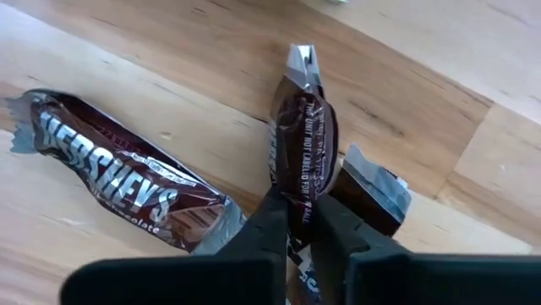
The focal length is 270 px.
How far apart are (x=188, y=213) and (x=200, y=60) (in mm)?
61

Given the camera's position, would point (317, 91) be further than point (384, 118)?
No

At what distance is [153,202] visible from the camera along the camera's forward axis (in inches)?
4.31

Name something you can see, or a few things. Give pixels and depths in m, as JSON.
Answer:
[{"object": "dark brown wrapped chocolate bar", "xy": [302, 145], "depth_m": 0.088}]

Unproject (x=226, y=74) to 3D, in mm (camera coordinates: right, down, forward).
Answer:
(-19, -31, 108)

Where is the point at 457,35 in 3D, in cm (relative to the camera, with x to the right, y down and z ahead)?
(6.9, -4.5, 10.3)

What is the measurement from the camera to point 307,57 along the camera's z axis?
90 millimetres

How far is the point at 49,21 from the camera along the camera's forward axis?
102 mm

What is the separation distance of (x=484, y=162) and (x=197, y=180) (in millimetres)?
121

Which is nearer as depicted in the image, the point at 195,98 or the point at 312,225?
the point at 312,225

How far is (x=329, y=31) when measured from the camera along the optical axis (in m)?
0.103

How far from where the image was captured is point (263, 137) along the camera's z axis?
114mm

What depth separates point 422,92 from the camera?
4.24 inches

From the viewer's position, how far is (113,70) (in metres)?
0.106

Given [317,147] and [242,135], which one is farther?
[242,135]

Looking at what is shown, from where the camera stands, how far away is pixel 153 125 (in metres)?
0.112

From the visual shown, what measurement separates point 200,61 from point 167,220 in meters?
0.065
